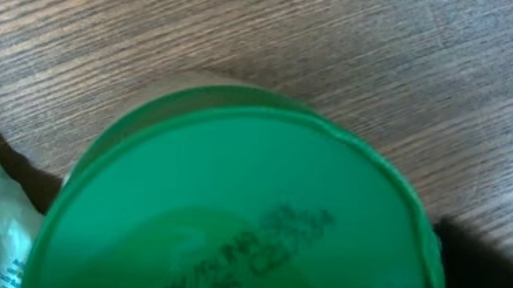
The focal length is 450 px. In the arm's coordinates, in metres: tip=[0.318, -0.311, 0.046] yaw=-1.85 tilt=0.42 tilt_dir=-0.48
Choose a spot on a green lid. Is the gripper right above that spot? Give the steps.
Green lid: pixel (236, 221)
Going straight down, the gripper lands at: (210, 242)
Error right in the picture ≈ 0.001 m
Error up in the picture ≈ 0.014 m
Picture right, in the arm's axes = (cos(yaw), sin(yaw)) = (cos(-1.85), sin(-1.85)) = (-0.276, -0.961)
Picture up, in the arm's axes = (-sin(yaw), cos(yaw)) = (0.961, -0.276)
Move = error right × picture right + error up × picture up = 0.001 × (-0.276, -0.961) + 0.014 × (0.961, -0.276) = (0.013, -0.005) m
New position = tip + move = (0.318, -0.311) + (0.013, -0.005) = (0.331, -0.316) m
Distance to move = √(0.013² + (-0.005)²) = 0.014 m
Lined up (within 0.02 m)? 0.014 < 0.02, so yes
